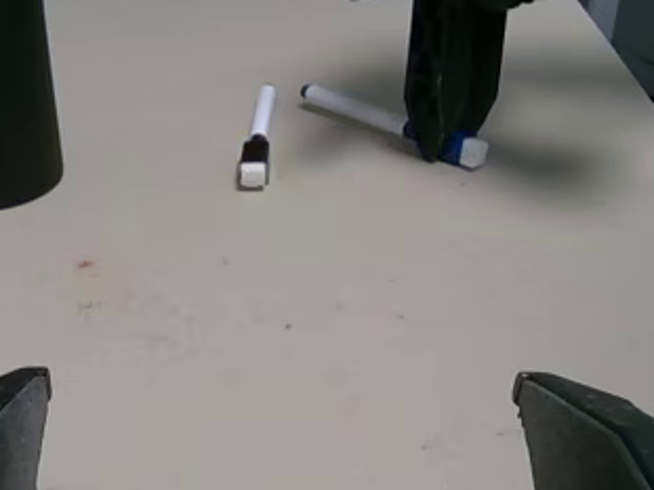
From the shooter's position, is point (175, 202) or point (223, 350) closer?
point (223, 350)

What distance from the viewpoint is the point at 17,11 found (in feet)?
1.028

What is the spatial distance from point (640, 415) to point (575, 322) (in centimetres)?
17.9

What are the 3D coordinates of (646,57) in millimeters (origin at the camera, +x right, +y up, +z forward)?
(682, 402, 1938)

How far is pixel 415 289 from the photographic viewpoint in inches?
11.59

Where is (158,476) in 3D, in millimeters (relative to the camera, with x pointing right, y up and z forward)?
(-46, -63, 218)

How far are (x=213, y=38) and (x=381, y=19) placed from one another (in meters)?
0.110

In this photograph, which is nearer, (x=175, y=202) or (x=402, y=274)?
(x=402, y=274)

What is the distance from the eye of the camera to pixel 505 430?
0.235 metres

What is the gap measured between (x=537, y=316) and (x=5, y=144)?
0.717 ft

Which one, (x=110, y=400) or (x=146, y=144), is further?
(x=146, y=144)

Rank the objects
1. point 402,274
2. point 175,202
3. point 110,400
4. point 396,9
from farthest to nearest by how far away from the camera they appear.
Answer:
1. point 396,9
2. point 175,202
3. point 402,274
4. point 110,400

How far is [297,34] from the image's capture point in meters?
0.542

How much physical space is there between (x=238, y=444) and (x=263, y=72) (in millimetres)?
300

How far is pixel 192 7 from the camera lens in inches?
23.89

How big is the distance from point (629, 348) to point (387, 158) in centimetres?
15.1

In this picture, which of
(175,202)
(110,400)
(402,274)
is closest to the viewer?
(110,400)

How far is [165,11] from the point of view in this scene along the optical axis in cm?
60.0

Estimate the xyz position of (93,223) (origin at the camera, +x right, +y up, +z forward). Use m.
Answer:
(-0.097, 0.009, 0.336)

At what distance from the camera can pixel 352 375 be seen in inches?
10.03

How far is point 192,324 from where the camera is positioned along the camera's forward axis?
0.908ft

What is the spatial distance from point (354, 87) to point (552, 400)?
36.3cm

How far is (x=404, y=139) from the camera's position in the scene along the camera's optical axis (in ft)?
1.311
